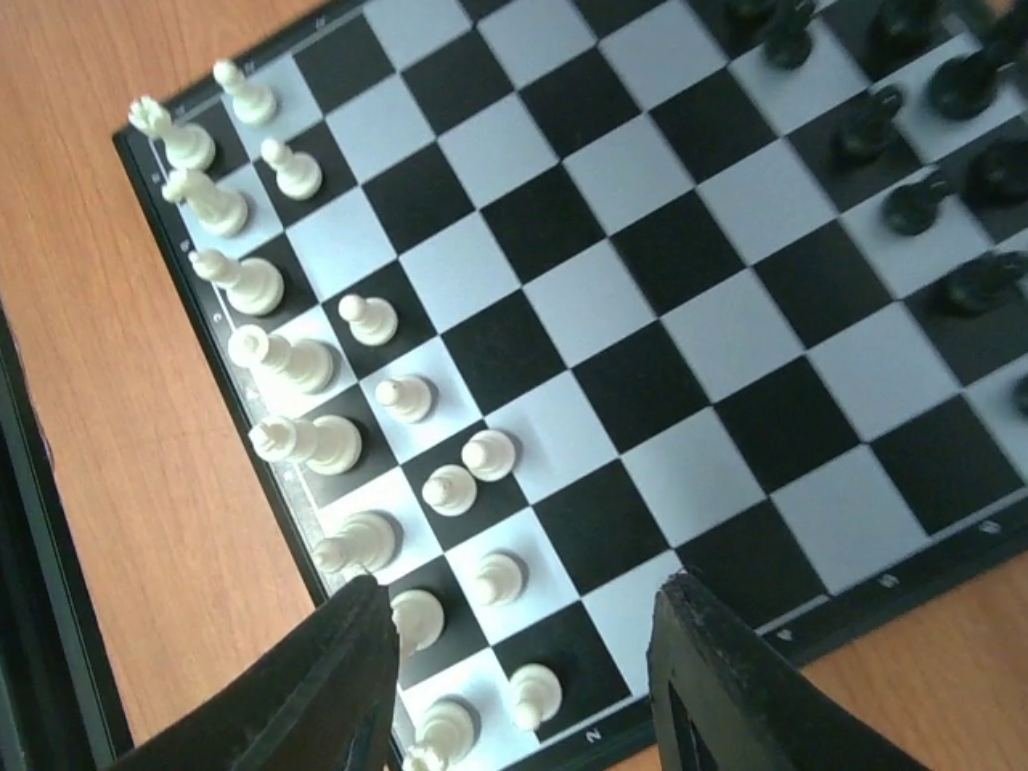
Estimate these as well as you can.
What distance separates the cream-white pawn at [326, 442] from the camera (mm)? Around 195mm.
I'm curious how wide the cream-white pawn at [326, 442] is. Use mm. Probably around 13mm.
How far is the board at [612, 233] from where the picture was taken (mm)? Close to 205mm.
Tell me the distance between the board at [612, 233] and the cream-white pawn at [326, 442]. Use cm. Best guess: 11.3cm.
